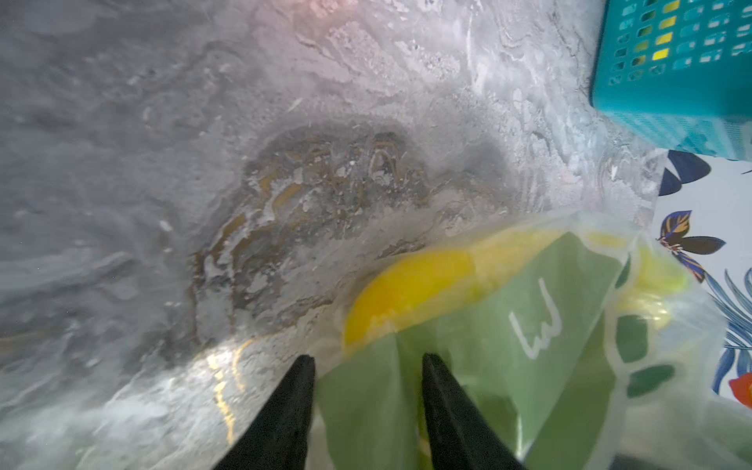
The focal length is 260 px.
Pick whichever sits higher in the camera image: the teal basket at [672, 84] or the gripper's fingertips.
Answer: The teal basket at [672, 84].
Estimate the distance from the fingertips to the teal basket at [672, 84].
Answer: 29.2 cm.
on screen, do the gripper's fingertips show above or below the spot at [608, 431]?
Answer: Above.
